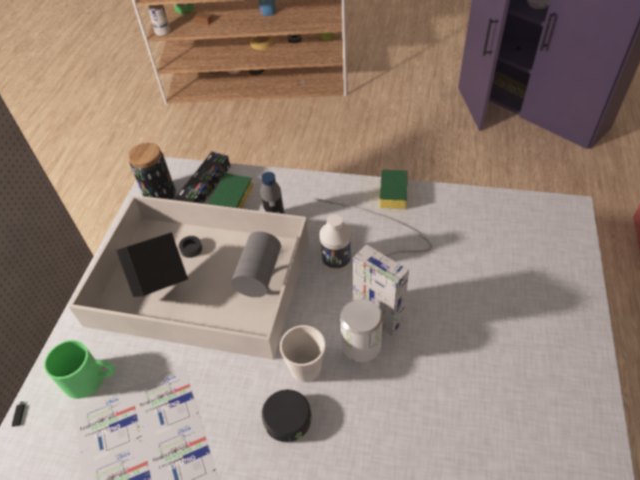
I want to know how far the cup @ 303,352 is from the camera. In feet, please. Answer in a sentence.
The camera is 4 ft from the cup @ 303,352.
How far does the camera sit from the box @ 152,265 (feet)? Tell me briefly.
Around 4 ft.
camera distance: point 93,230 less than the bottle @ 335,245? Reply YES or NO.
NO.
